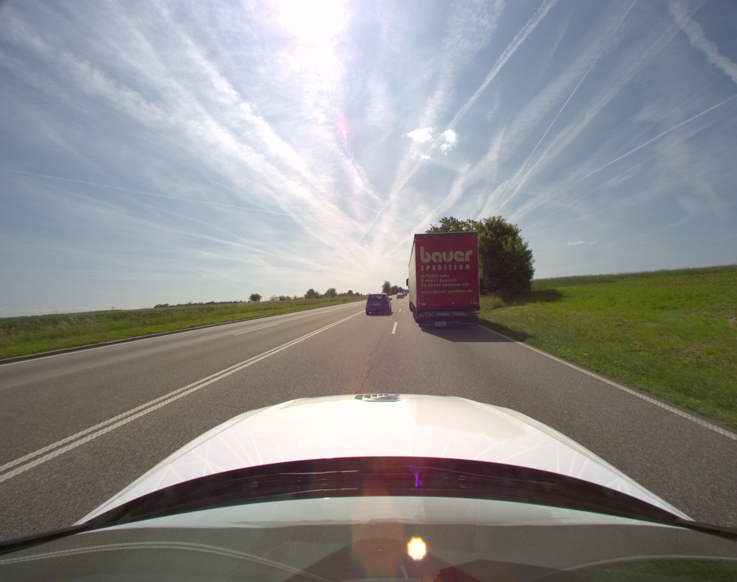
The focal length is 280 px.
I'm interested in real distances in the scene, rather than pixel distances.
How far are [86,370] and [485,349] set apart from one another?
9316mm

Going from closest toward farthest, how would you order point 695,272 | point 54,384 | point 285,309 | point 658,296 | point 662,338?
point 54,384 < point 662,338 < point 658,296 < point 285,309 < point 695,272

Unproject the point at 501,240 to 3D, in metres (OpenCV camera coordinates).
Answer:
(10.73, -4.05, 23.21)

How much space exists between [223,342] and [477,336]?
28.3 ft

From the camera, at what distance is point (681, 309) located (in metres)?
11.1

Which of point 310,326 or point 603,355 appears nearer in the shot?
point 603,355

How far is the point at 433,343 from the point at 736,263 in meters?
47.6

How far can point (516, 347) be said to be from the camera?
731 centimetres

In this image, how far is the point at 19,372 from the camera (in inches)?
244

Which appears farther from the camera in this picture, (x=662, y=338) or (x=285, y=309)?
(x=285, y=309)

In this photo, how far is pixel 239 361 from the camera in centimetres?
658

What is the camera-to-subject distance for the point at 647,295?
14.2 m

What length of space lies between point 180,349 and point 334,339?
15.1 ft

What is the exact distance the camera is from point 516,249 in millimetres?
20174

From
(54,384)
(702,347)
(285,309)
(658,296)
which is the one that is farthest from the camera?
(285,309)

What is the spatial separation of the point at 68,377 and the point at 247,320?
12.3 m

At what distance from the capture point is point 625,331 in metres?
8.38

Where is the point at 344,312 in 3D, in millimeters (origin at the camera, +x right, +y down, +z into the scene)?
(-2500, 1912, 23505)

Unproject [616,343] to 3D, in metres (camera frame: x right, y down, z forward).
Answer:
(6.55, 1.45, 7.44)

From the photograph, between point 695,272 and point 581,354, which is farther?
point 695,272

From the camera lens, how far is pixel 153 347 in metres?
8.94

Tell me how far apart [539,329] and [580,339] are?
6.04 feet

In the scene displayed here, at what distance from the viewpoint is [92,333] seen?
11114 millimetres
